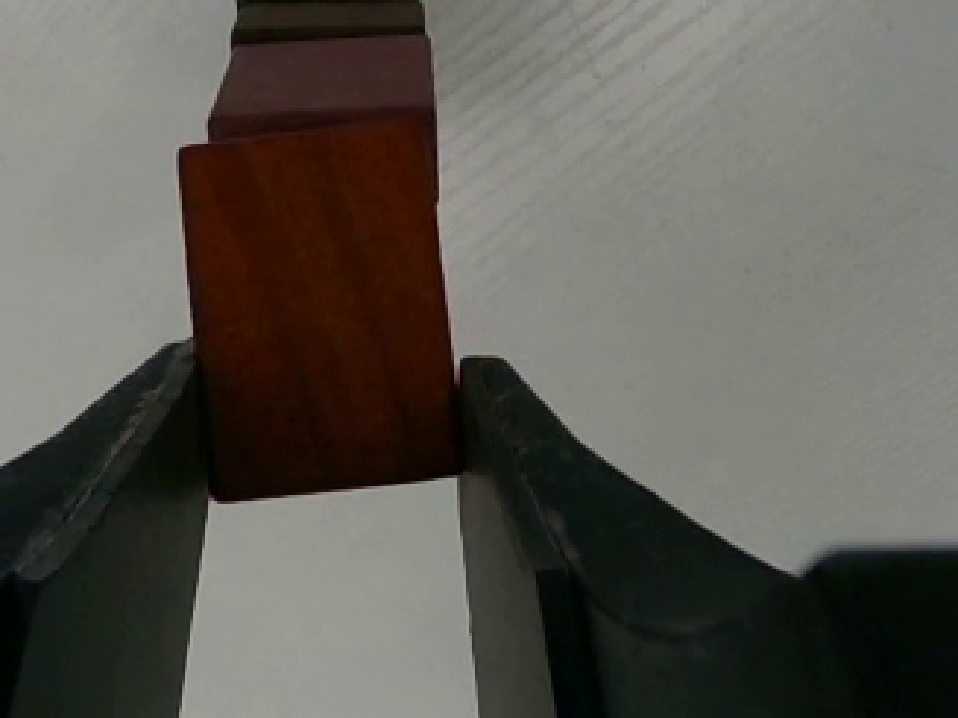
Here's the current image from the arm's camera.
[request] The reddish-brown block at pixel <312, 227>: how long? No need to be exact.
[reply] It comes to about 43 millimeters.
[request] depth of the reddish-brown block at pixel <312, 227>
No need to be exact.
[reply] About 139 millimeters.
[request] Width across the reddish-brown block at pixel <312, 227>, please. No need to be exact.
[reply] Maybe 31 millimeters.
